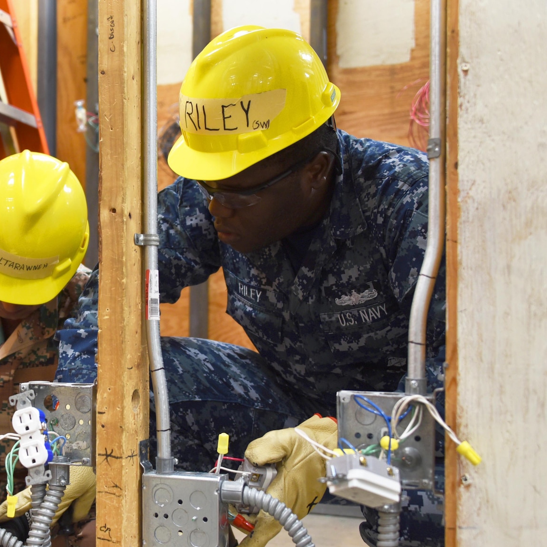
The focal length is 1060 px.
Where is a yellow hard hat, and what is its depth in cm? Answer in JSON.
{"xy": [249, 101], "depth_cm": 153.1}
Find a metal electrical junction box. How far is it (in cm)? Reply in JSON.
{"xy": [377, 427], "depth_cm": 118.0}
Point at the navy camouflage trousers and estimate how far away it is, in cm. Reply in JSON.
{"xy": [267, 408], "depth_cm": 175.4}
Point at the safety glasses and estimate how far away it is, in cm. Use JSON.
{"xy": [246, 193], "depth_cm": 157.7}
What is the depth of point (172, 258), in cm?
177.4
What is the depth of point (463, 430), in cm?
112.8
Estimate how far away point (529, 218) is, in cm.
111.3
